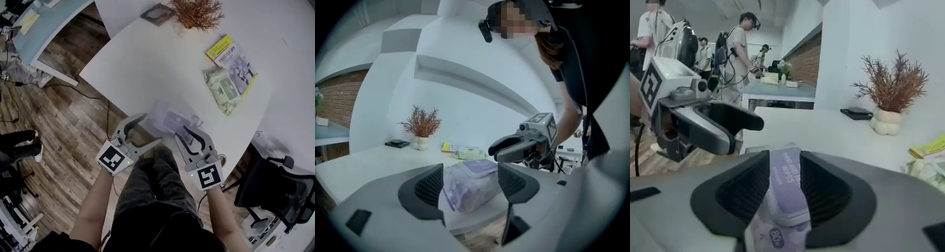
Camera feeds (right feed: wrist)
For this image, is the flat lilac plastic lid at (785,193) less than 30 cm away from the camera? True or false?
True.
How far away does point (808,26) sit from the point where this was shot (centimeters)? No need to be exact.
132 cm.
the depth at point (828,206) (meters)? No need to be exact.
0.08 m.
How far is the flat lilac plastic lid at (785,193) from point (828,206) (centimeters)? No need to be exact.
4 cm.
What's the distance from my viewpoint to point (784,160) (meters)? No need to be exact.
0.16 m.
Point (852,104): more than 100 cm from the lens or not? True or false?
False.
